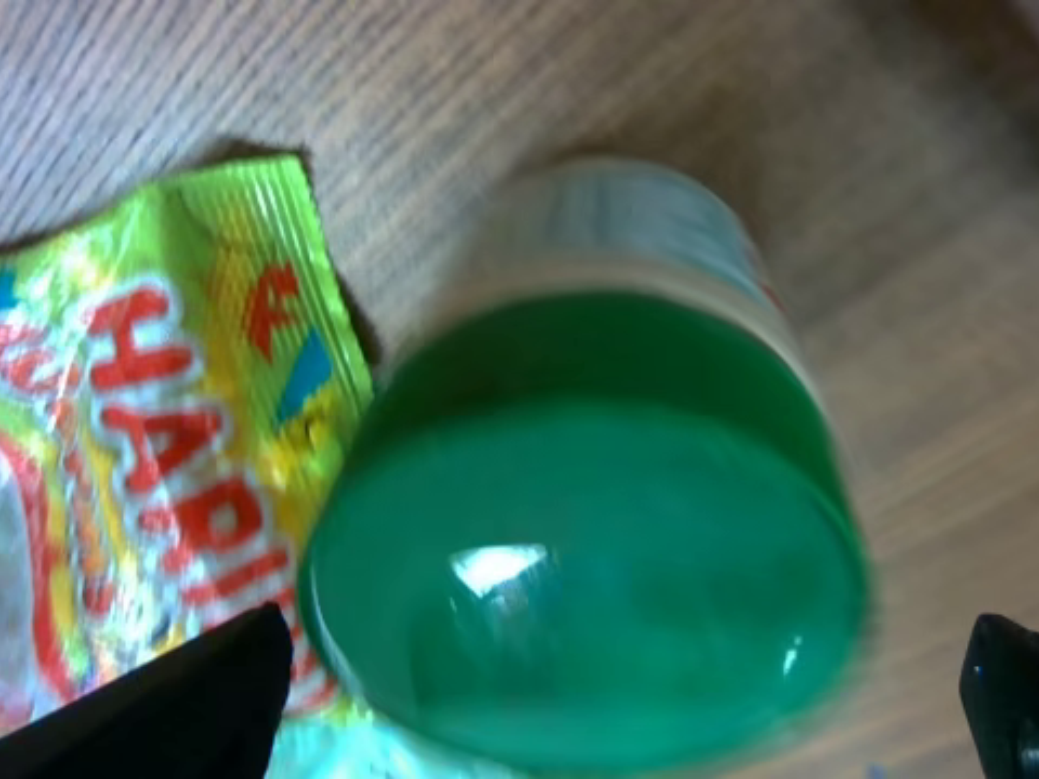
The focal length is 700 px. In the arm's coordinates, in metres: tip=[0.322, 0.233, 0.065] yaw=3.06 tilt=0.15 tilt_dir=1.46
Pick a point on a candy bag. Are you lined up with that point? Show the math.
Candy bag: pixel (159, 388)
Spot straight below the gripper: (624, 644)
Offset right in the image ≈ -0.089 m
Offset up in the image ≈ 0.009 m
Image right, in the arm's axes = (cos(yaw), sin(yaw)) = (cos(3.06), sin(3.06)) = (-0.997, 0.082)
Image up, in the arm's axes = (-sin(yaw), cos(yaw)) = (-0.082, -0.997)
Move = offset right · image right + offset up · image up = -0.089 · (-0.997, 0.082) + 0.009 · (-0.082, -0.997) = (0.088, -0.016) m
New position = tip + move = (0.322, 0.233) + (0.088, -0.016) = (0.410, 0.217) m
Length of the move = √(0.088² + (-0.016)²) = 0.089 m
Lined up (within 0.02 m)? 0.089 ≥ 0.02, so no
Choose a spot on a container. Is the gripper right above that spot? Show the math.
Container: pixel (585, 572)
Spot straight below the gripper: (624, 644)
Offset right in the image ≈ -0.004 m
Offset up in the image ≈ 0.025 m
Image right, in the arm's axes = (cos(yaw), sin(yaw)) = (cos(3.06), sin(3.06)) = (-0.997, 0.082)
Image up, in the arm's axes = (-sin(yaw), cos(yaw)) = (-0.082, -0.997)
Move = offset right · image right + offset up · image up = -0.004 · (-0.997, 0.082) + 0.025 · (-0.082, -0.997) = (0.002, -0.025) m
New position = tip + move = (0.322, 0.233) + (0.002, -0.025) = (0.324, 0.208) m
Length of the move = √(0.002² + (-0.025)²) = 0.025 m
Lined up (within 0.02 m)? 0.025 ≥ 0.02, so no
